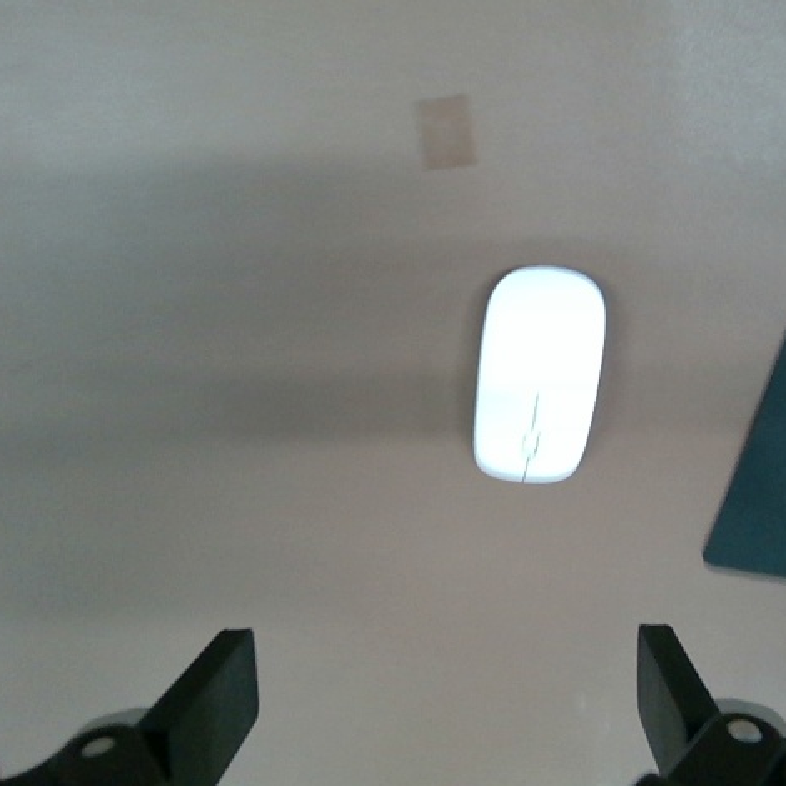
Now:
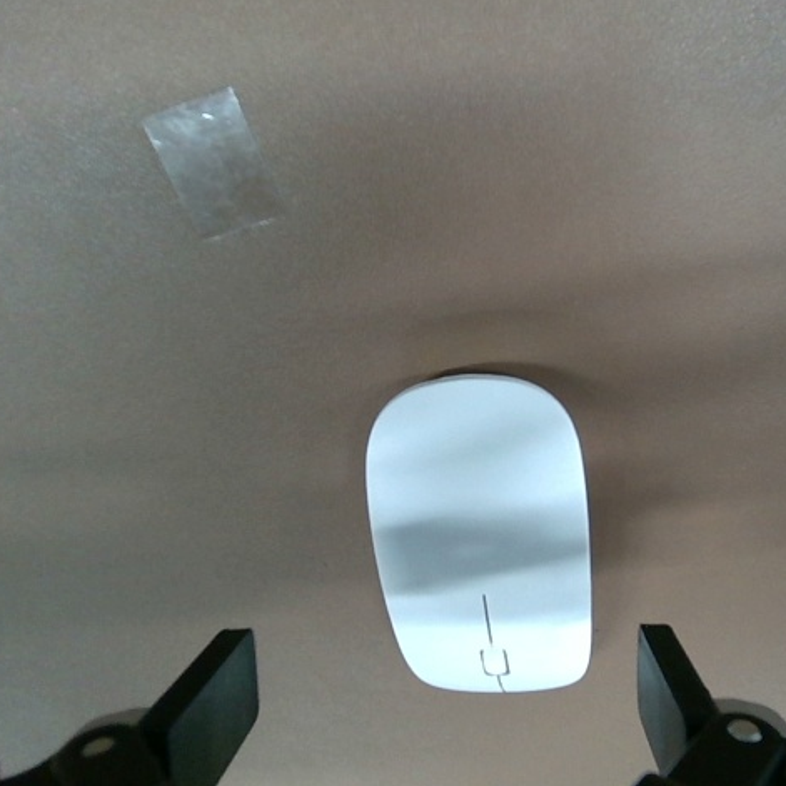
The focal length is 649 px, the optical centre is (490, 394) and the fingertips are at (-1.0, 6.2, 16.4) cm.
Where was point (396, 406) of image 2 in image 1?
[509, 277]
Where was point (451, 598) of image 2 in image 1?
[517, 395]
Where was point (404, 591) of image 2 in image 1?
[492, 387]
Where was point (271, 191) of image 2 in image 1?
[473, 151]
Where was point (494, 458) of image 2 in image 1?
[560, 312]
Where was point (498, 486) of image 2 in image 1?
[559, 329]
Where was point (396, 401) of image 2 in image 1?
[509, 274]
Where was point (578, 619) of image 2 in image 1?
[583, 421]
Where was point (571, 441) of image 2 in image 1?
[602, 312]
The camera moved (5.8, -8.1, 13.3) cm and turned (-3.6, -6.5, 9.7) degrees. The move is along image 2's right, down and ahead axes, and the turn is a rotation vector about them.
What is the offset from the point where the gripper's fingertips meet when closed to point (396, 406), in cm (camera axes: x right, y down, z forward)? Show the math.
Match in image 1: (509, 277)
Lens distortion: small
Without the rotation = (509, 277) rotated by (3.6, 6.5, -9.7) degrees = (560, 226)
Disparity in y = 226 - 406 = -180 px
Pixels from centre = 226 - 394 = -168 px
Depth = (focal length × move down - pixels from centre × move ahead) / disparity = (649 × (-8.1) - (-168) × 13.3) / (-180) = (-5256.9 - (-2234.4)) / (-180) = -3022.5 / (-180) = 16.8 cm
Right of the camera = (x - centre x) × depth / focal length = (396 - 490) × 16.8 / 649 = -2.4 cm
Down from the camera = (y - centre y) × depth / focal length = (406 - 394) × 16.8 / 649 = 0.3 cm
Offset = (right, down, depth) - fingertips = (-2.4, 0.3, 16.8) - (-1.0, 6.2, 16.4) = (-1.4, -5.9, 0.4) cm
Between the fingers? no
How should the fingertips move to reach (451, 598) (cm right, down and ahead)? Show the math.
Match in image 1: (517, 395)
Lens distortion: small
Without the rotation = (517, 395) rotated by (3.6, 6.5, -9.7) degrees = (588, 343)
Disparity in y = 343 - 598 = -255 px
Pixels from centre = 343 - 394 = -51 px
Depth = (focal length × move down - pixels from centre × move ahead) / disparity = (649 × (-8.1) - (-51) × 13.3) / (-255) = (-5256.9 - (-678.3)) / (-255) = -4578.6 / (-255) = 18.0 cm
Right of the camera = (x - centre x) × depth / focal length = (451 - 490) × 18.0 / 649 = -1.1 cm
Down from the camera = (y - centre y) × depth / focal length = (598 - 394) × 18.0 / 649 = 5.7 cm
Offset = (right, down, depth) - fingertips = (-1.1, 5.7, 18.0) - (-1.0, 6.2, 16.4) = (-0.1, -0.5, 1.6) cm
Between the fingers? no
